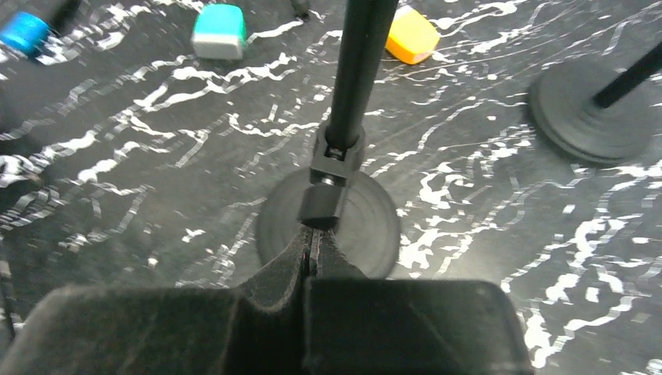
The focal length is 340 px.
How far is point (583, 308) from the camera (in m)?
0.253
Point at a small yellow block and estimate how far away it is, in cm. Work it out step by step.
Position in the image: (412, 41)
Opposite edges: (396, 57), (425, 18)
Span in the image = √((425 - 396)² + (57 - 18)²) = 49 px
Actual span ≈ 4.7 cm
Depth = focal length · actual span / span in the image = 340 · 4.7 / 49 = 32.6 cm
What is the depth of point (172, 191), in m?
0.277
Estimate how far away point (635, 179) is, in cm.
29.5
